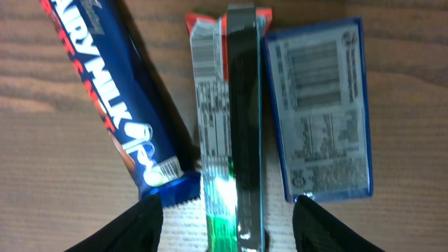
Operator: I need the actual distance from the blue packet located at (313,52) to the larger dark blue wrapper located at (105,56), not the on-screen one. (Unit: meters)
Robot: about 0.090 m
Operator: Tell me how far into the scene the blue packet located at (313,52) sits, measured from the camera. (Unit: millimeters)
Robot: about 90 mm
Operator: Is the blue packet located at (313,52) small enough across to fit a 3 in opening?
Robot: yep
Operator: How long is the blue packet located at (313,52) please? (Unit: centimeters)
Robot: about 7.5 cm
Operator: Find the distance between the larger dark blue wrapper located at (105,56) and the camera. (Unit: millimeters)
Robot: about 102 mm
